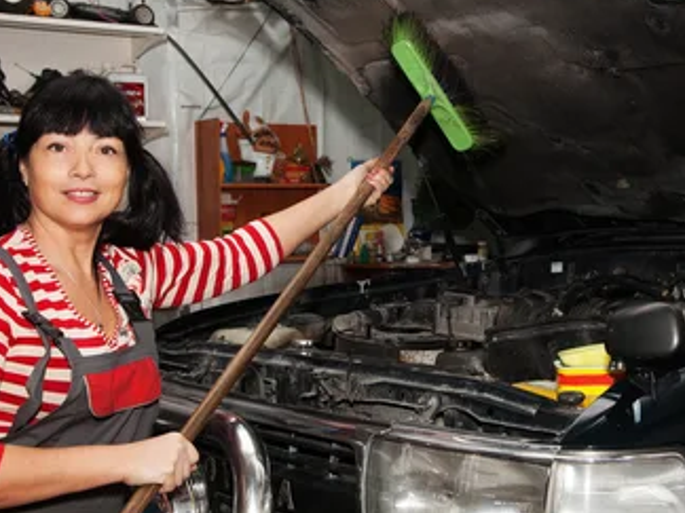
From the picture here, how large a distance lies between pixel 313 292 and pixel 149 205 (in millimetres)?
1089

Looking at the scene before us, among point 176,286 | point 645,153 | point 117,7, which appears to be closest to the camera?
point 176,286

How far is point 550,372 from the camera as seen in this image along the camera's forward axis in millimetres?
2167

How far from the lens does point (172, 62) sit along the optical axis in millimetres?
5766

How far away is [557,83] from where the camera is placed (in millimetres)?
2597

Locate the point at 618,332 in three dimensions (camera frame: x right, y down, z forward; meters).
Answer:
(0.44, 0.12, 1.58)

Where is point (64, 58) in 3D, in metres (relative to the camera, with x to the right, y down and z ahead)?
(-1.54, -1.11, 5.77)

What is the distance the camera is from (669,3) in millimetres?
2114

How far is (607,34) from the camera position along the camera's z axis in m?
2.33

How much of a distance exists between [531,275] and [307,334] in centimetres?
77

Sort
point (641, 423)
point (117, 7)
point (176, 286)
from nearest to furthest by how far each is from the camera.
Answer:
point (641, 423) < point (176, 286) < point (117, 7)

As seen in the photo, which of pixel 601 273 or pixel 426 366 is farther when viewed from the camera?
pixel 601 273

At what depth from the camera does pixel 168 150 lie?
585cm

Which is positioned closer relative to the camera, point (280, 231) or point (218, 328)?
point (280, 231)

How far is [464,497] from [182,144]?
446 centimetres

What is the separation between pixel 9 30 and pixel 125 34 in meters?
0.61

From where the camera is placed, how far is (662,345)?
154 cm

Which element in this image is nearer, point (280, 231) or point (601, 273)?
point (280, 231)

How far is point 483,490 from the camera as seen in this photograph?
1.58 meters

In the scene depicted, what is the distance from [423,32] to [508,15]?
27 cm

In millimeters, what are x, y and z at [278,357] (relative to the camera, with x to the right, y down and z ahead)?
(-136, 216, 2190)

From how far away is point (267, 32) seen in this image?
614 centimetres

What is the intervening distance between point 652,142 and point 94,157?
148 cm
